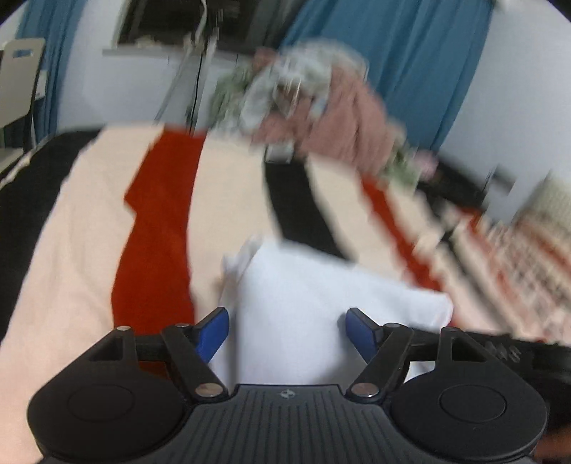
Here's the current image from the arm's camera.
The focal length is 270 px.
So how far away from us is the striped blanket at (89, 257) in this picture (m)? 0.18 m
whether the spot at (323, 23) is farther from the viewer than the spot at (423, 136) no
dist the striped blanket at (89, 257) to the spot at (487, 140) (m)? 2.11 m
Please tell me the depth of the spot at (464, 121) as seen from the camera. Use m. 1.54 m
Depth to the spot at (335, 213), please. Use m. 0.41 m
